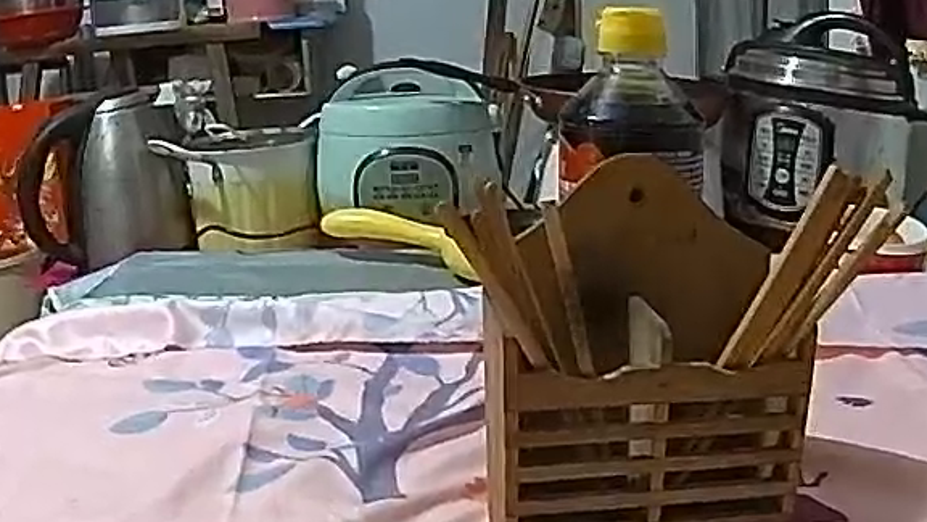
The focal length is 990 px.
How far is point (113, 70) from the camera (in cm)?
223.9
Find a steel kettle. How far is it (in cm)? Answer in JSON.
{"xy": [123, 194], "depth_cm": 114.7}
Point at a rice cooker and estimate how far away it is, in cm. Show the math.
Location: (401, 136)
Edge pixels: (319, 141), (494, 141)
Apparent size = 494 - 319 = 175 px
True size ≈ 20.0 cm
Depth = focal length × true size / apparent size = 990 × 20.0 / 175 = 113.1 cm
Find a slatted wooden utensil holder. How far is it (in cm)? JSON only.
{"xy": [633, 477], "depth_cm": 43.0}
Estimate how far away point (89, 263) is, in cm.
118.0
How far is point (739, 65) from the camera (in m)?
1.095
